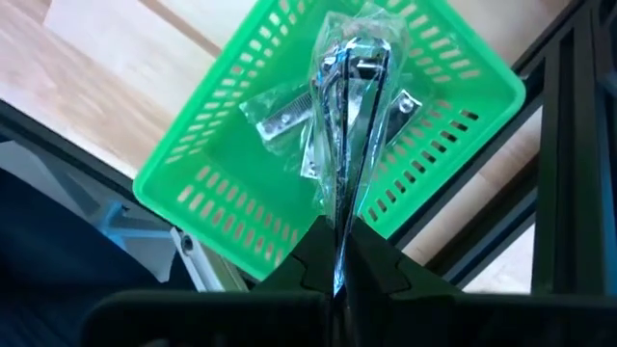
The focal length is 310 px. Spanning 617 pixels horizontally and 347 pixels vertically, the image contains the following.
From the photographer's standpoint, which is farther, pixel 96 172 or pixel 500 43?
pixel 96 172

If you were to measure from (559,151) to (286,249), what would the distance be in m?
0.145

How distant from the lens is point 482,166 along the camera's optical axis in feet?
0.652

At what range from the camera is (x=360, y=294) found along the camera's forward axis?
78 millimetres

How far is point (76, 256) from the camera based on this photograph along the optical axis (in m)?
0.532

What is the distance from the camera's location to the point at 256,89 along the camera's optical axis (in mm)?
182

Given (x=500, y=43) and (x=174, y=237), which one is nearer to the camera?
(x=500, y=43)

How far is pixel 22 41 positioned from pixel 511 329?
258mm

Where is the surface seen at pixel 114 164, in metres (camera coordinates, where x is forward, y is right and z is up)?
(0.207, -0.130, 0.007)

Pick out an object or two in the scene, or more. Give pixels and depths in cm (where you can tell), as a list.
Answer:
- clear wrapped packet (348, 106)
- green bin (193, 183): 17.5 cm

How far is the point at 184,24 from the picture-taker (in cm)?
17.9

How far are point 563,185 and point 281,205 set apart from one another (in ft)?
0.483

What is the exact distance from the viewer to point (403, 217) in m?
0.157

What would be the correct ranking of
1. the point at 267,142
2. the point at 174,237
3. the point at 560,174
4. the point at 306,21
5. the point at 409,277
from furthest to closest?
the point at 174,237 > the point at 267,142 > the point at 306,21 > the point at 560,174 > the point at 409,277

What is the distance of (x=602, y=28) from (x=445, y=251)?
150 mm

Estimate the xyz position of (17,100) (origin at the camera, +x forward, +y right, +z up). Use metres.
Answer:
(0.192, -0.181, 0.046)

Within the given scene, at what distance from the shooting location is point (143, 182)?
14.6 centimetres

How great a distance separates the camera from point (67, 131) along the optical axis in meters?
0.199
